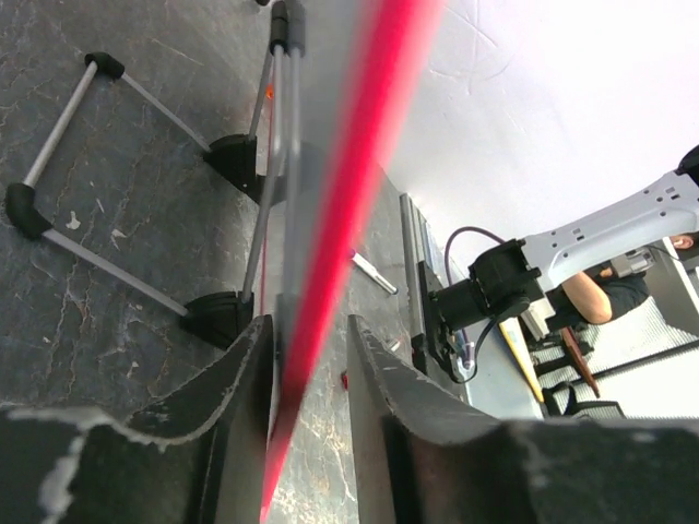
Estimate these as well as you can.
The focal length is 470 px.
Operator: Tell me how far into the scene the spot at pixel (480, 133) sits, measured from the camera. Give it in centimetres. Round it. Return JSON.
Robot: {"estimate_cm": 85}
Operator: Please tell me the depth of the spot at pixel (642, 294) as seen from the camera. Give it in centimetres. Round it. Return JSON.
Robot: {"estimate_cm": 159}
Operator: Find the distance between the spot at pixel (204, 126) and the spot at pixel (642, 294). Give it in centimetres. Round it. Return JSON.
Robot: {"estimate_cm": 162}
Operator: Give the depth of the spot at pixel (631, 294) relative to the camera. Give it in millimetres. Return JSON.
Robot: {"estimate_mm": 1576}
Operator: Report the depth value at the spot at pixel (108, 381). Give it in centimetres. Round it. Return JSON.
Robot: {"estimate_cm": 20}
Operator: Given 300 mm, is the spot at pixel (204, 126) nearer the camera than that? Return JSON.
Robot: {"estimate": false}
